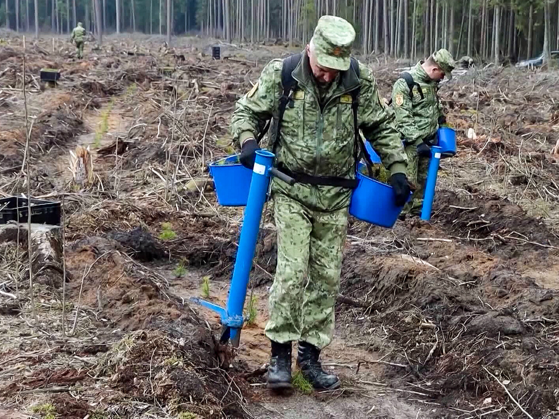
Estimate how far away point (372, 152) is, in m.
6.74
